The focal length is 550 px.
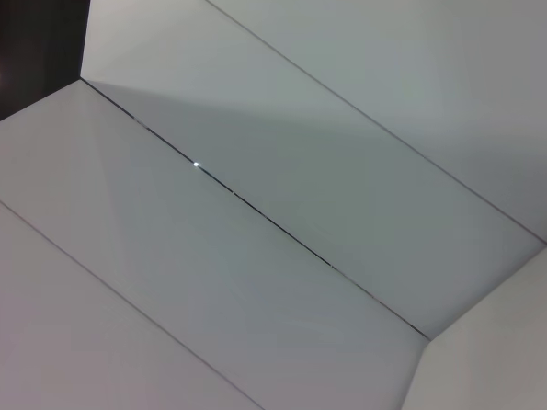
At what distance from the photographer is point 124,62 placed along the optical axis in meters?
1.254

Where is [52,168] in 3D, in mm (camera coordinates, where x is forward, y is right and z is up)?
(1201, -469, 77)

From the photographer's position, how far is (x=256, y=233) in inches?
50.82

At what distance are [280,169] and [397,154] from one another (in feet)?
0.898

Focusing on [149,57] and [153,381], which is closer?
[153,381]

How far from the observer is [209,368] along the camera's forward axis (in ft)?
3.458

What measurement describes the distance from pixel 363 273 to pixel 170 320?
454 millimetres

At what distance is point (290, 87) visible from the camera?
3.554 ft

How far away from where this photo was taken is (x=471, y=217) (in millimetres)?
1064

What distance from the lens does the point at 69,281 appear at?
1.047 metres

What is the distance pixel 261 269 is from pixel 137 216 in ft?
0.962

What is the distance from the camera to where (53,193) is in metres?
1.163

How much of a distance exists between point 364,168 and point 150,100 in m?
0.519

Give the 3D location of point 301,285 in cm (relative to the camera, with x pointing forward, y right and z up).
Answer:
(125.2, 6.4, -18.1)

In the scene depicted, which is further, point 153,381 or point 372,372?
point 372,372

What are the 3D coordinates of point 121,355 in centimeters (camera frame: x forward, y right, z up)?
(99.6, -26.8, -26.6)

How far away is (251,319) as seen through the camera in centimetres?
115.5

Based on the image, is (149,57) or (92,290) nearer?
(92,290)

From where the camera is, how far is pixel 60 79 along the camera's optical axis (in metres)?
2.537

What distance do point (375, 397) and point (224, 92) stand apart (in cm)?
70.4

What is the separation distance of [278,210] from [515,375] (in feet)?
2.095
